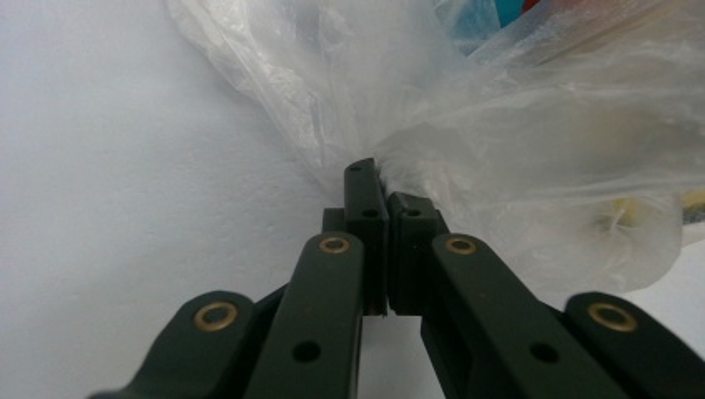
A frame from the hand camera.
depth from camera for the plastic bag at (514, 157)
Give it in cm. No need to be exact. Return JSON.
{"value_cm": 12}
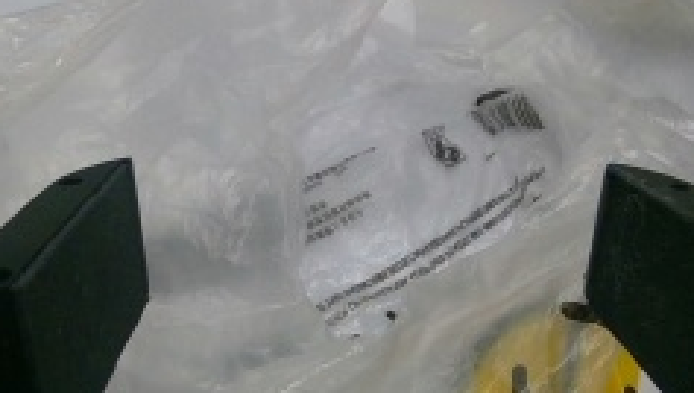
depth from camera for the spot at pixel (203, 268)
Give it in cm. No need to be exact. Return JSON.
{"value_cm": 22}
